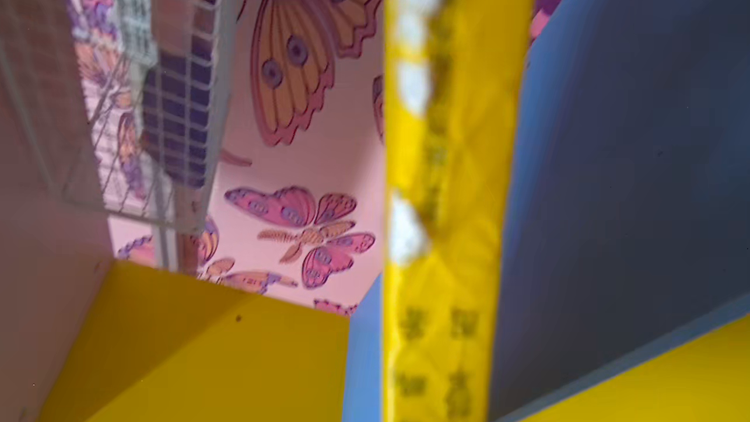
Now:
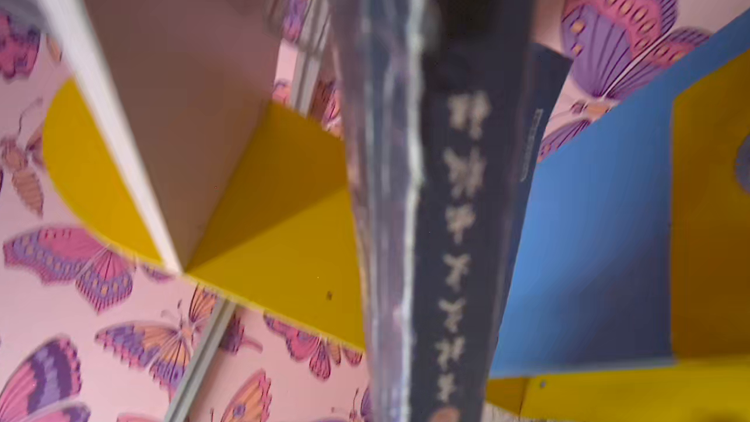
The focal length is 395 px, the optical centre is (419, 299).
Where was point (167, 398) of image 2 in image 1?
out of view
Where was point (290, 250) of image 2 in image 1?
[151, 410]
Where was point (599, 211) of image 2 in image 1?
hidden
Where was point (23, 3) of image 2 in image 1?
out of view
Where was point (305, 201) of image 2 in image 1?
[165, 352]
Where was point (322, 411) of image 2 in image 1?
out of view
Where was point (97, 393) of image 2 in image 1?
out of view
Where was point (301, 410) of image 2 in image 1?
out of view
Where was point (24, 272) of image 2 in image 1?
out of view
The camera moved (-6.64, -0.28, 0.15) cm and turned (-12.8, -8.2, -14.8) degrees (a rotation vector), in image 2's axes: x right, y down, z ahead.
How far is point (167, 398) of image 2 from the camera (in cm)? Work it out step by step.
Match in image 1: out of view, so can't triangulate
Estimated depth ≈ 67.6 cm
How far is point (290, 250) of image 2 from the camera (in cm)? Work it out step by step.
Match in image 1: (151, 410)
Lens distortion: small
Without the rotation = (151, 410) rotated by (12.8, 8.2, 14.8) degrees = (224, 257)
Disparity in x = 224 − 290 = -66 px
Pixels from centre = 224 − 419 = -195 px
Depth = (focal length × move right − pixels from centre × move ahead) / disparity = (395 × (-6.64) − (-195) × 0.15) / (-66) = (-2622.8 − (-29.25)) / (-66) = -2593.55 / (-66) = 39.3 cm
